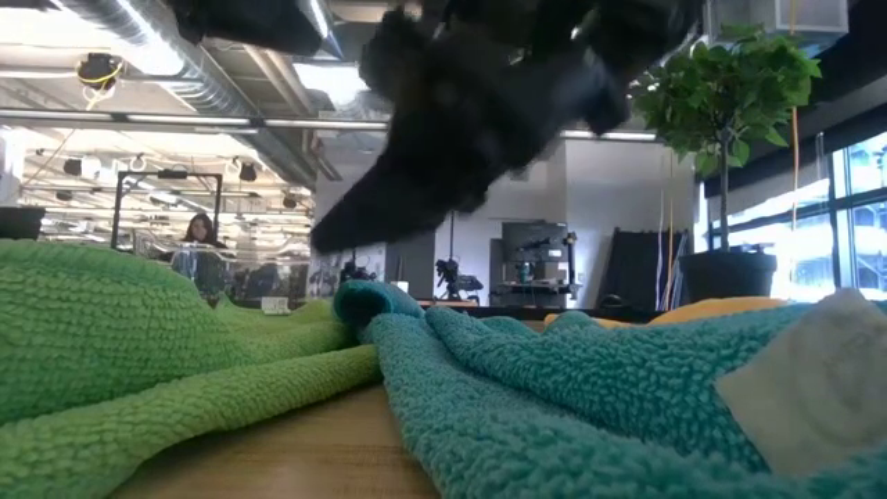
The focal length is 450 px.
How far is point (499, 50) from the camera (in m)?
0.182
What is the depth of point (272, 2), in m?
0.306
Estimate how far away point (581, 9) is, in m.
0.280
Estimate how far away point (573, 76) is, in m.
0.270
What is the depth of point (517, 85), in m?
0.182
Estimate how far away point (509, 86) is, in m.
0.180
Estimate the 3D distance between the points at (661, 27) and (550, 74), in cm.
7.6
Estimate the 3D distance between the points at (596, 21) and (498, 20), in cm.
7.4
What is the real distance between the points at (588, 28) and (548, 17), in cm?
4.0
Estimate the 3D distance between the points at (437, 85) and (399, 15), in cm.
3.8
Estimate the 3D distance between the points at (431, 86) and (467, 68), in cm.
7.9
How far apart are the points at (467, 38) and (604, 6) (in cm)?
14.1
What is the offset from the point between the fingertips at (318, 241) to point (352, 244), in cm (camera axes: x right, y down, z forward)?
1.5, 0.1, 2.0
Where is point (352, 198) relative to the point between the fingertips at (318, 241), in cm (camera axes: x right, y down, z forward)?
2.2, -2.1, -1.7
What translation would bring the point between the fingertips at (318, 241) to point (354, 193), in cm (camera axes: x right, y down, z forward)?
2.3, -2.4, -1.7
